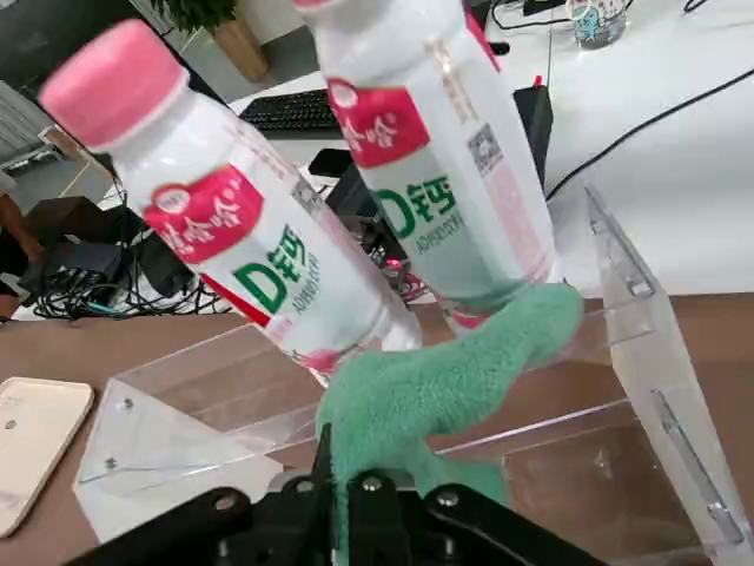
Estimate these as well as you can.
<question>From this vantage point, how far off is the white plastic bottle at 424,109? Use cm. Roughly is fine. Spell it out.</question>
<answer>thirteen centimetres</answer>
